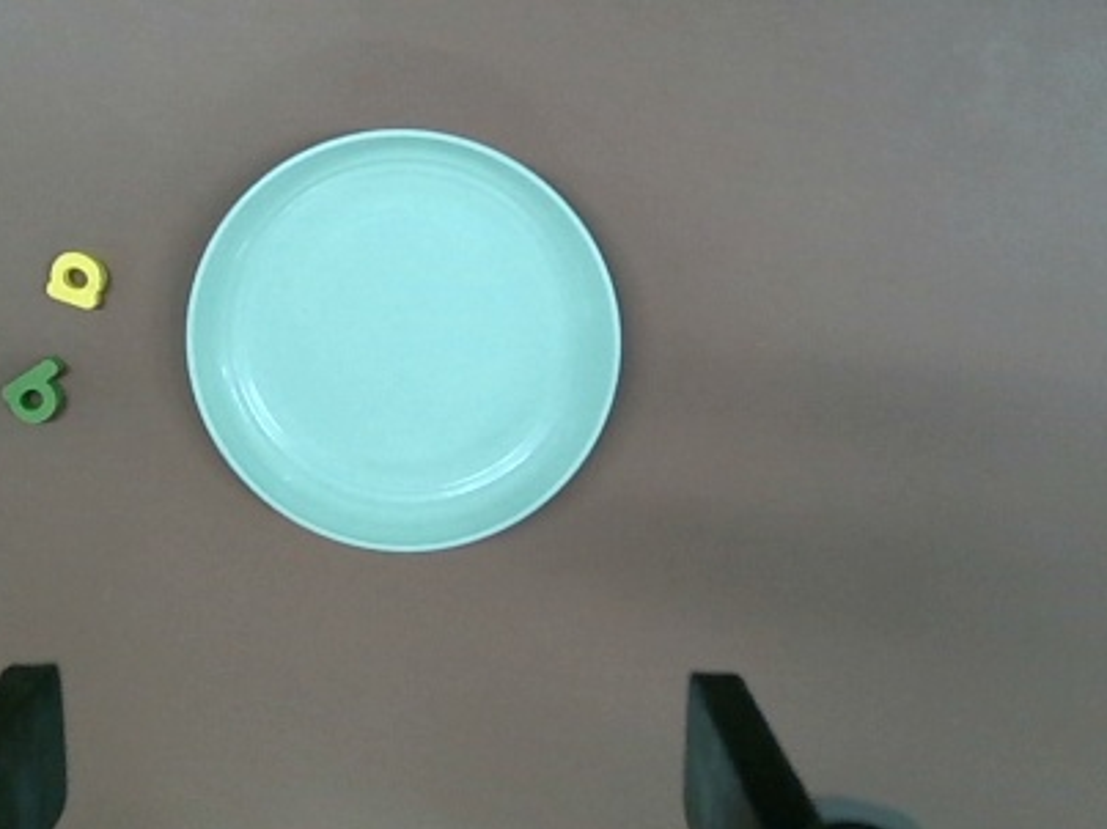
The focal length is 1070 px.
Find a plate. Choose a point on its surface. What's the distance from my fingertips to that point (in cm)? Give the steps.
Where the fingertips would meet: pixel (384, 696), depth ≈ 16.4 cm
Plate: pixel (402, 319), depth ≈ 50.3 cm
Forward = object depth - fingertip depth = 50.3 - 16.4 = 33.9 cm
Right of the fingertips ≈ -1.4 cm
Down from the fingertips ≈ -5.5 cm
Distance = √(forward² + right² + down²) = √(33.9² + (-1.4)² + (-5.5)²) = 34.4 cm
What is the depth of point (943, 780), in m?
0.547
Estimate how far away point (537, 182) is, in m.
0.467
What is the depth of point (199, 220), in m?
0.502
